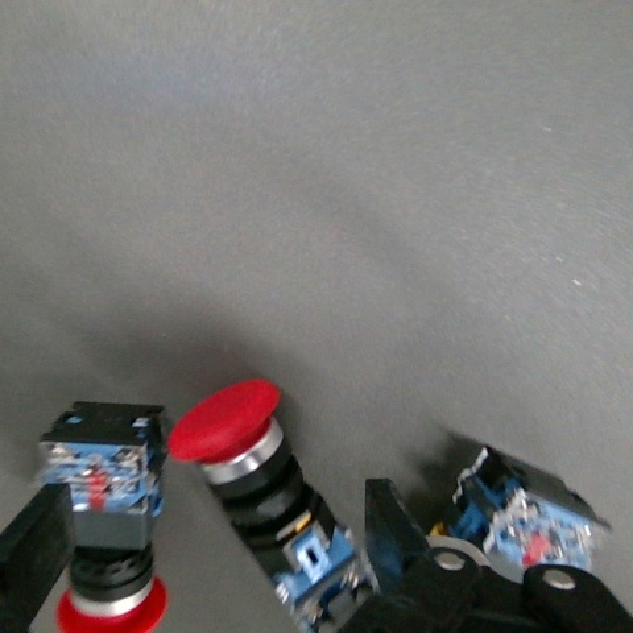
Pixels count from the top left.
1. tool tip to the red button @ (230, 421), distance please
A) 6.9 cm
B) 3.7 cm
B)
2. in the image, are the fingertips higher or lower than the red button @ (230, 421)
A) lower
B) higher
A)
